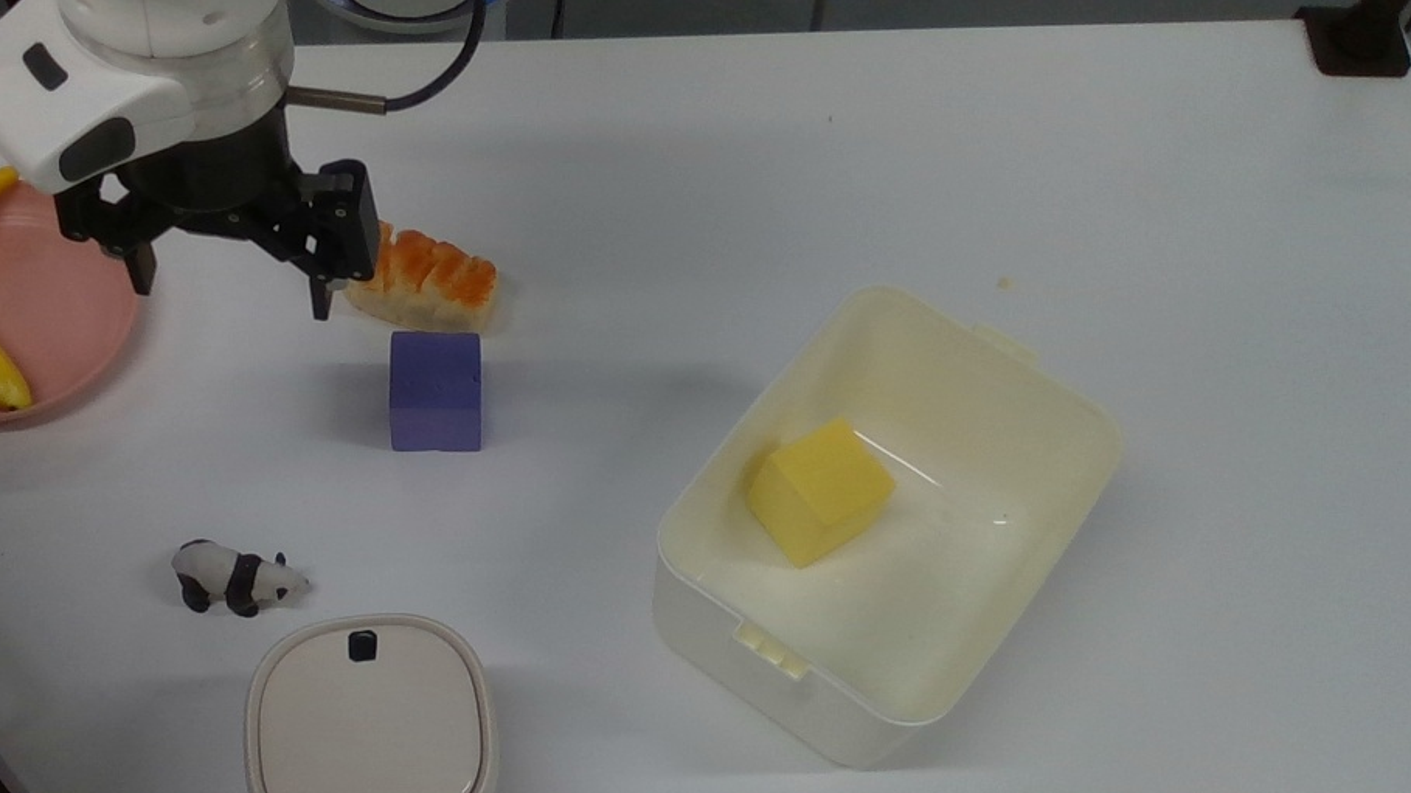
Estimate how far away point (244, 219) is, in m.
0.638
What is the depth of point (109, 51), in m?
0.511
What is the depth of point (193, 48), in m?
0.513
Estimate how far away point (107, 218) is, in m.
0.678
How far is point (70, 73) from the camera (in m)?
0.521
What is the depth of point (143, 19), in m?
0.496
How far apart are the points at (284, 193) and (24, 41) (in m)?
0.135
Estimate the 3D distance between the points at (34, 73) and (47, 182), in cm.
4.0
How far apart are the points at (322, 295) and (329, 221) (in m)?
0.065
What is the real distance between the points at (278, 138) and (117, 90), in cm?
9.5
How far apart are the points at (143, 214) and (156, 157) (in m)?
0.094
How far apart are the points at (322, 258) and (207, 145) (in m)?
0.114
